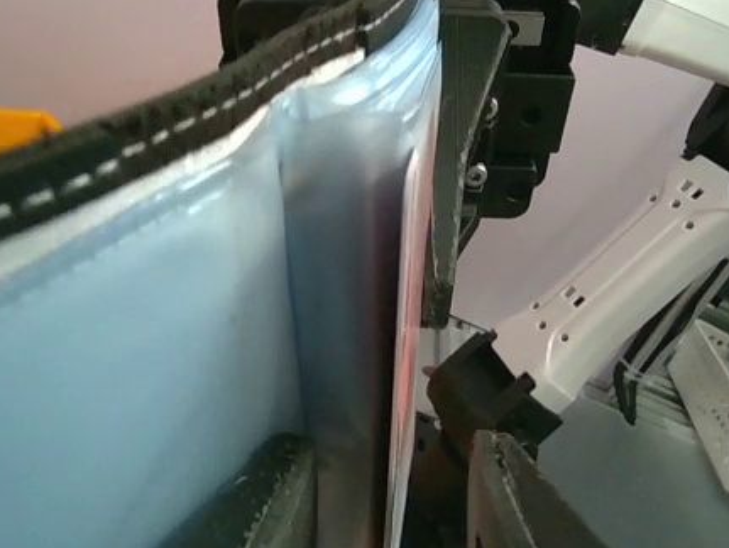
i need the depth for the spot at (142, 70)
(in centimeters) 70.3
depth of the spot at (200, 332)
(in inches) 2.6
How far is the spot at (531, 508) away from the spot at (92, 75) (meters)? 0.751
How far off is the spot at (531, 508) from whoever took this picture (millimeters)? 71
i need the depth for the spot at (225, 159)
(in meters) 0.061
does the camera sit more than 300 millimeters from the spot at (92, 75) Yes
